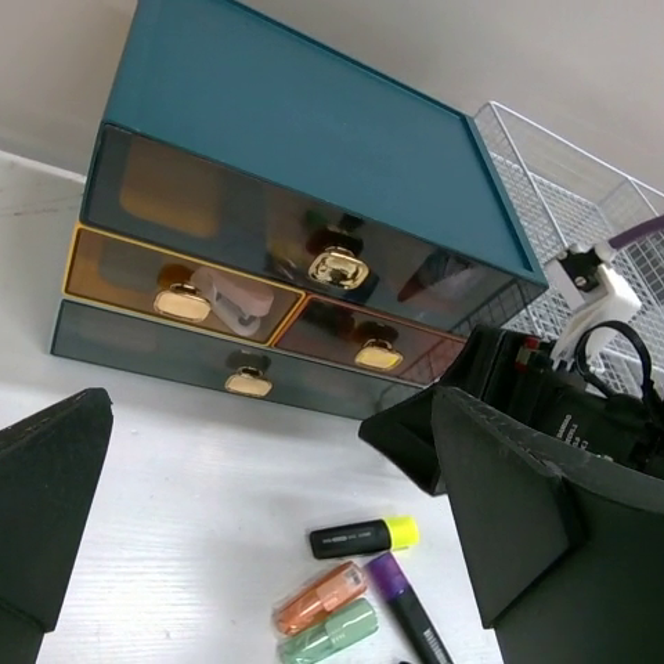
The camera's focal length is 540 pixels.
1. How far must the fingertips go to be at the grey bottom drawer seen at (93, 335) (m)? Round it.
0.31 m from the fingertips.
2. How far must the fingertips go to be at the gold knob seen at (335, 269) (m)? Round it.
0.22 m from the fingertips.
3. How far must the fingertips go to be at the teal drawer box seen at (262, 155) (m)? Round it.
0.22 m from the fingertips.
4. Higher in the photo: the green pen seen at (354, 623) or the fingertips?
The fingertips are higher in the photo.
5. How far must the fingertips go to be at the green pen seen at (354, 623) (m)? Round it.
0.34 m from the fingertips.
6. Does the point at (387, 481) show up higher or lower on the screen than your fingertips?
In the image, the point at (387, 481) appears lower than the fingertips.
